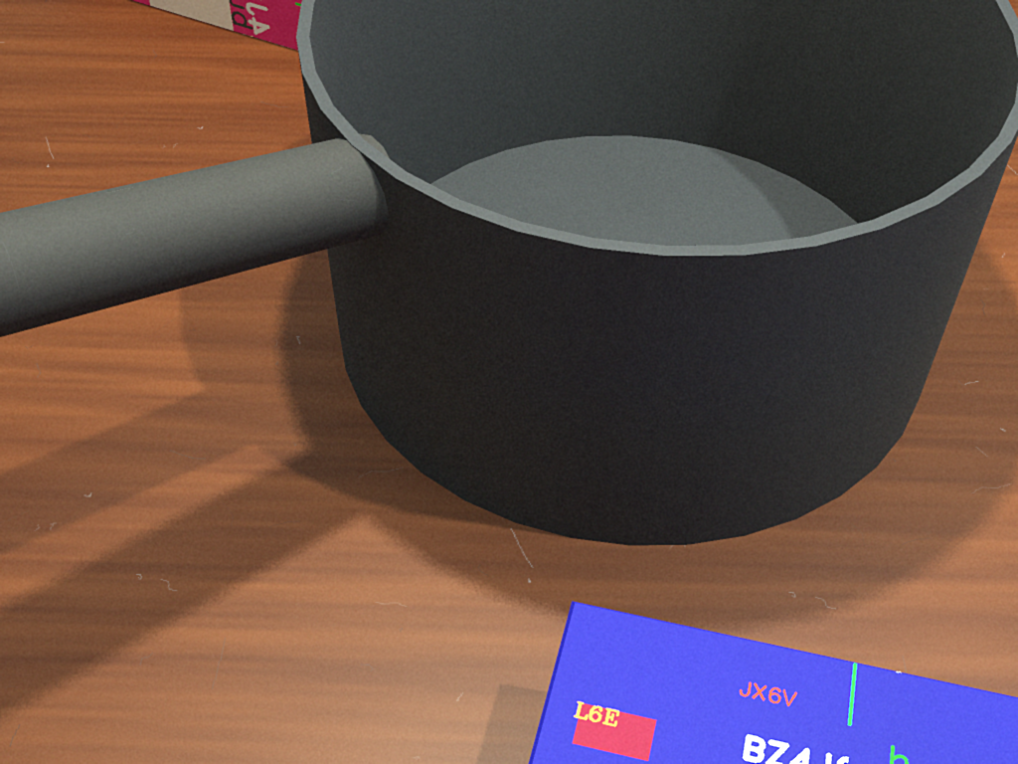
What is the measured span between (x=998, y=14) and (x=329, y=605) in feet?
0.70

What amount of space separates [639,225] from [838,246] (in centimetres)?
14.7

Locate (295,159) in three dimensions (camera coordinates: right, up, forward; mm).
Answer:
(-43, 45, 279)

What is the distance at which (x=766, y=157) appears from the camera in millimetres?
431

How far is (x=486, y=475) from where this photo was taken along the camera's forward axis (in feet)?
1.08

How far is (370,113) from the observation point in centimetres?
38.1

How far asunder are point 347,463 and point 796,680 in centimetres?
13.4

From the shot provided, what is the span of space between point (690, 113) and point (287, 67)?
14.2 cm

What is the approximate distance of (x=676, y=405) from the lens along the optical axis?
29.6cm

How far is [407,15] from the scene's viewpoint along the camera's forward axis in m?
0.38

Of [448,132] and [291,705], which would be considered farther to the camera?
[448,132]

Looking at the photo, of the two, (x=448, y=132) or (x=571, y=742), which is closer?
(x=571, y=742)

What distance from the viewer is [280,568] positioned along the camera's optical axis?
32.8 cm

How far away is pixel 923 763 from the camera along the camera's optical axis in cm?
25.4

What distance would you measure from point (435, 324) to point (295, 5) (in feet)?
0.69

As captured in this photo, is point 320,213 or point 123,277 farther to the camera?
point 320,213

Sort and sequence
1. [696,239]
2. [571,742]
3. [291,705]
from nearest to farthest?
[571,742], [291,705], [696,239]

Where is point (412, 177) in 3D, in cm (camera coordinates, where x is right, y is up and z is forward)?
(-2.0, 4.2, 27.9)

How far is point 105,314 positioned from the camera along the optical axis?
388mm

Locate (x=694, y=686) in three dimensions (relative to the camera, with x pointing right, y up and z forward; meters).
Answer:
(0.036, -0.059, 0.265)

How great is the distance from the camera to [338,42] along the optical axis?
1.148 feet

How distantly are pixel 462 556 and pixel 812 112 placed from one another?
178 millimetres

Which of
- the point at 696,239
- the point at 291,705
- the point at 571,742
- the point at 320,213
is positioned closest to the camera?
the point at 571,742
